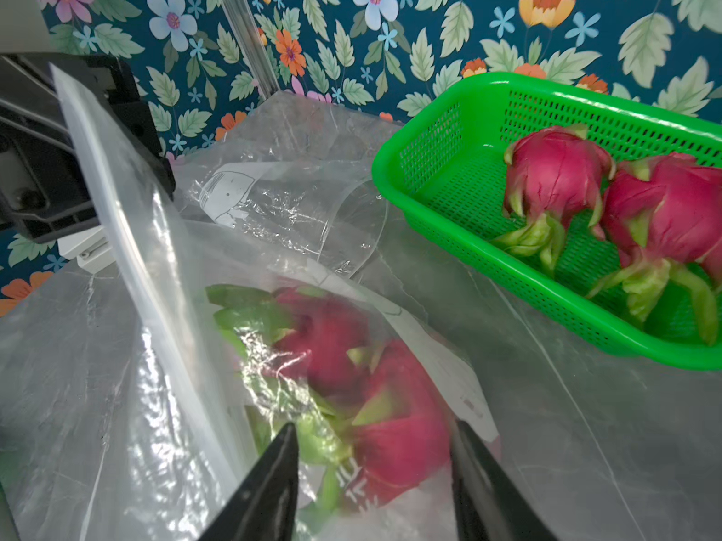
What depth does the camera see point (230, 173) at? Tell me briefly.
43.0 centimetres or so.
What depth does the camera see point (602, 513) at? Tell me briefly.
25.5 centimetres or so.
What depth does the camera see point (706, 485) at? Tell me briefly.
25.1 centimetres or so.
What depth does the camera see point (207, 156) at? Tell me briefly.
65.2 centimetres or so.
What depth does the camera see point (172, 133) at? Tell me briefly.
65.6 centimetres or so.
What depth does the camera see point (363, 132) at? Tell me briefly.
58.5 centimetres or so.
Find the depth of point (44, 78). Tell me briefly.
Looks like 11.1 centimetres.
